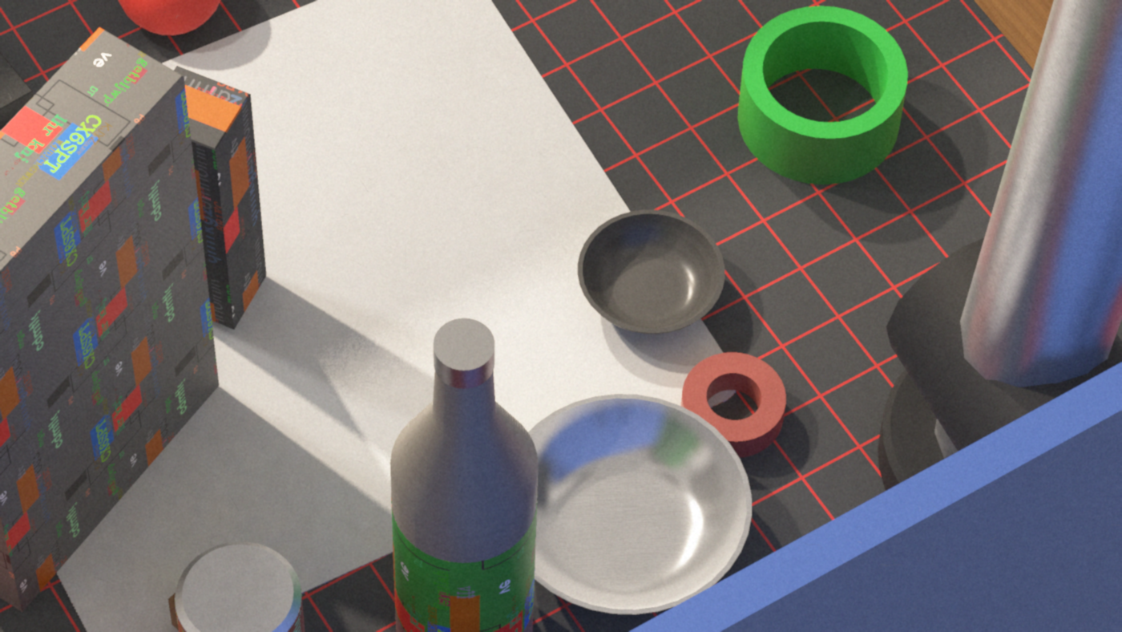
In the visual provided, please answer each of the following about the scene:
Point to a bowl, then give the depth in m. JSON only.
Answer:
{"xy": [651, 271], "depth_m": 2.055}

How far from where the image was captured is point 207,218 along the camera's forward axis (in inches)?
76.33

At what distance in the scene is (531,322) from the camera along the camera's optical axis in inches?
80.23

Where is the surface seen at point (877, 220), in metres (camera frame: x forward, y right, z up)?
(2.085, 0.191, 0.058)

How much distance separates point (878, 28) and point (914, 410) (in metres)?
0.264

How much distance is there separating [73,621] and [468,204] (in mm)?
357

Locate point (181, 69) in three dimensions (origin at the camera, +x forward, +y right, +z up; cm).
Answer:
(190.5, -20.9, 13.6)

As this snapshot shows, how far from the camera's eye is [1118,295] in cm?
179.2

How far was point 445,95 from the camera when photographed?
6.975 feet

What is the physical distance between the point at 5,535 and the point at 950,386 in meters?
0.517

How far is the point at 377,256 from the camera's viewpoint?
2.061 m

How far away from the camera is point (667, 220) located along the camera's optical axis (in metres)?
2.054

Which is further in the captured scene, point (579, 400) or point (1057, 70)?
point (579, 400)

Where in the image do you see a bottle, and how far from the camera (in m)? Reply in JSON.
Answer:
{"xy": [464, 500], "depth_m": 1.740}

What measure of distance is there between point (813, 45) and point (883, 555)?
68.0cm

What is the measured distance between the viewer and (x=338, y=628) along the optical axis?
1927 millimetres

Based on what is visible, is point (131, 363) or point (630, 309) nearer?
point (131, 363)

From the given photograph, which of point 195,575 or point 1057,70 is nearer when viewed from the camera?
point 1057,70

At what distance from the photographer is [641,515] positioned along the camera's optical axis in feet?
6.445
